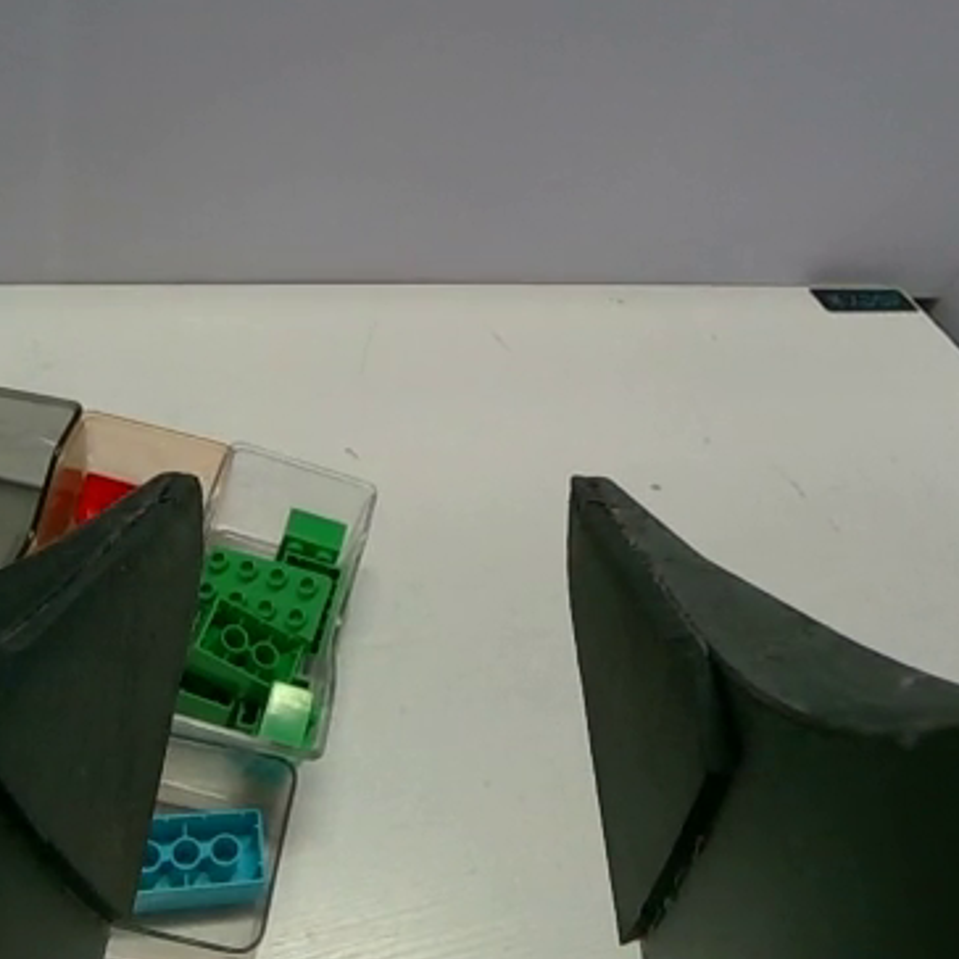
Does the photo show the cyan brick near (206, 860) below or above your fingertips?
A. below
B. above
A

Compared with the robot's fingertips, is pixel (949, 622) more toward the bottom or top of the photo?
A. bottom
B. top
A

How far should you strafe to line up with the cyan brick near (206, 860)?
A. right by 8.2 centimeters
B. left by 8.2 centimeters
B

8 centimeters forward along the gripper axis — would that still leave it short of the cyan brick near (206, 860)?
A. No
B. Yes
A

